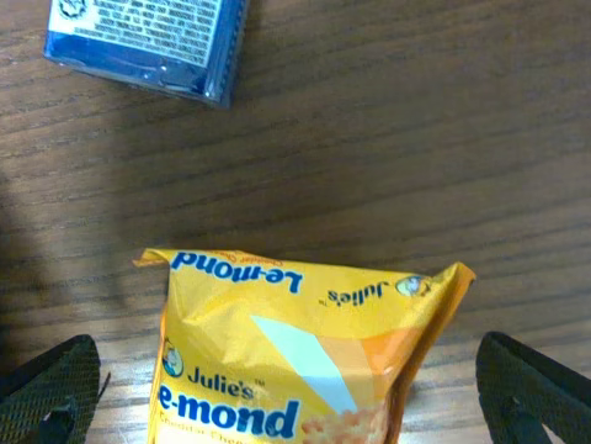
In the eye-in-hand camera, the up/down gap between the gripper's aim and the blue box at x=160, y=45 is 7 cm up.
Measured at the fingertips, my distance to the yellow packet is 2 cm.
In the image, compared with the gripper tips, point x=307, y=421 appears lower.
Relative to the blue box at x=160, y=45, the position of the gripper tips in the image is lower.
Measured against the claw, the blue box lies left.
